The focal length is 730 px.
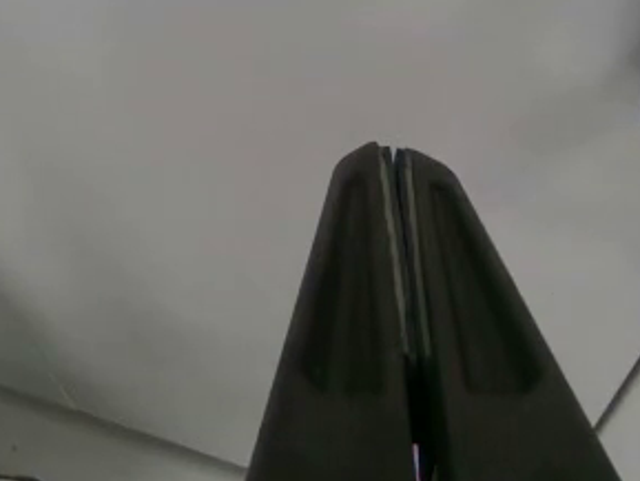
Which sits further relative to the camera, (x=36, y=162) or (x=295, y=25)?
(x=36, y=162)

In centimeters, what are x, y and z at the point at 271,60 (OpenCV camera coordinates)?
(-1.6, -6.0, 24.0)

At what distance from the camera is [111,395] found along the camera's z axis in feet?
1.85

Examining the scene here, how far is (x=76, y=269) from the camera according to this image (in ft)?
1.36

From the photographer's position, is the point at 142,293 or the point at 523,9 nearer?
the point at 523,9

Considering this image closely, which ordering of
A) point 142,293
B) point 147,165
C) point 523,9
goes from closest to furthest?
point 523,9, point 147,165, point 142,293

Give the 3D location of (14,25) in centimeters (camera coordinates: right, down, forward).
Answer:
(-11.3, -8.0, 26.6)

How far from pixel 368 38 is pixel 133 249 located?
0.659ft

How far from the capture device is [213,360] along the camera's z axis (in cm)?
45.2

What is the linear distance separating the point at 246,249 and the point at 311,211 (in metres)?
0.05

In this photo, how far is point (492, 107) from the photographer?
0.747 feet

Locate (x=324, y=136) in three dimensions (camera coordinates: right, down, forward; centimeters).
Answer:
(0.2, -3.8, 26.3)

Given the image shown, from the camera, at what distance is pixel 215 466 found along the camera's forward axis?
2.211ft

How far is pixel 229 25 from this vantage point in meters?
0.23

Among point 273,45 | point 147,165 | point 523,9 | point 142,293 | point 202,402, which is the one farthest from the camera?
point 202,402

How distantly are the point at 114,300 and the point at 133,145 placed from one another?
0.15 m

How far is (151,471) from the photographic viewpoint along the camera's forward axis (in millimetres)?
672

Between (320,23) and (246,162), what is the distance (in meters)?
0.08

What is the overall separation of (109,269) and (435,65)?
0.24 metres

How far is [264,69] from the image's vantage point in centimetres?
24.5

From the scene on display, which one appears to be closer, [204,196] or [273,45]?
[273,45]

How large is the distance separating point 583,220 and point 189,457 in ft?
1.69

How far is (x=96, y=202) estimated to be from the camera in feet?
1.15
